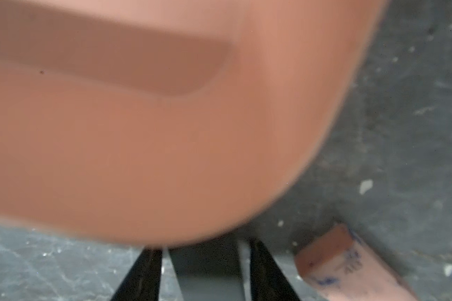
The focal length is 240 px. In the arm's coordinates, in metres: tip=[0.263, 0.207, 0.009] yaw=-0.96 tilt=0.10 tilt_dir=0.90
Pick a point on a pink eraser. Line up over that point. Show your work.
Pink eraser: at (339, 266)
Spot straight below the gripper: (211, 251)
Offset right in the picture ≈ 0.047 m
Offset up in the picture ≈ 0.003 m
Picture right, in the arm's axes = (cos(yaw), sin(yaw)) = (cos(-0.96), sin(-0.96)) = (0.574, -0.819)
Picture up, in the arm's axes = (-sin(yaw), cos(yaw)) = (0.819, 0.574)
Move = offset right × picture right + offset up × picture up = 0.047 × (0.574, -0.819) + 0.003 × (0.819, 0.574) = (0.029, -0.037) m
Goal = tip + move = (0.263, 0.207) + (0.029, -0.037) = (0.292, 0.170) m
Distance to move = √(0.029² + (-0.037)²) = 0.047 m
Already lined up (within 0.02 m)? 0.047 ≥ 0.02, so no
